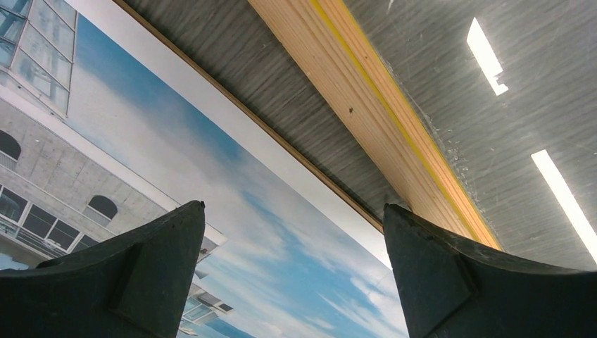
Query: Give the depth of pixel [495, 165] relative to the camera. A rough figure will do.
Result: About 129 mm.
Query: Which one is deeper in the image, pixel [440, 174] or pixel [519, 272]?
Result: Pixel [440, 174].
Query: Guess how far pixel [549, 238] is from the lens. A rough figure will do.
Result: About 147 mm.
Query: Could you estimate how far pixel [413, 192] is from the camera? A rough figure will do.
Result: About 137 mm.
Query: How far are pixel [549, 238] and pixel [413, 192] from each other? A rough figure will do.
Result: About 75 mm.
